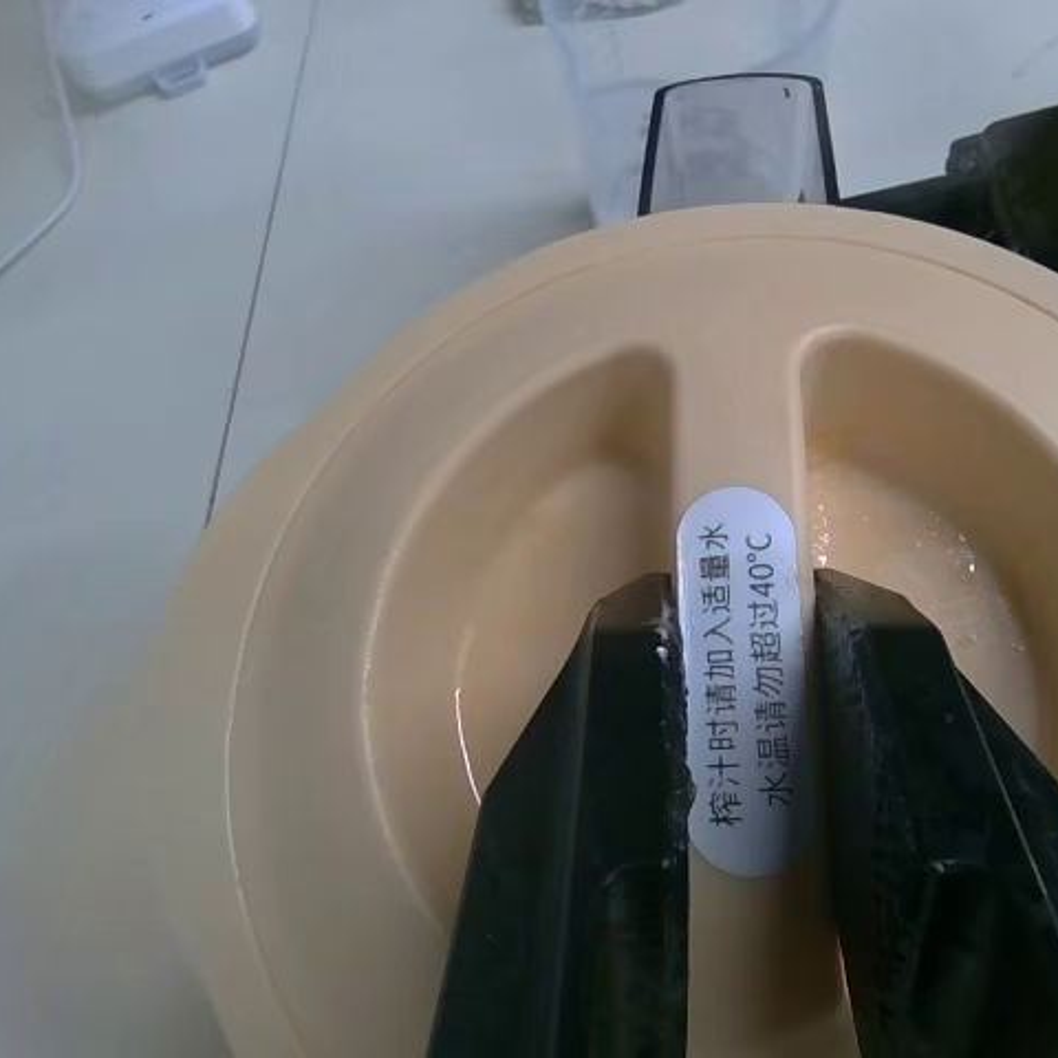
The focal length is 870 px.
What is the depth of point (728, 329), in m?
0.112
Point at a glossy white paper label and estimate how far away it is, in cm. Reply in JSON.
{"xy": [739, 640], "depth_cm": 8.9}
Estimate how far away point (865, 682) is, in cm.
7.2
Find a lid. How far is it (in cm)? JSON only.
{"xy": [704, 728], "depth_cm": 8.5}
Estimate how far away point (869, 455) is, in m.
0.119
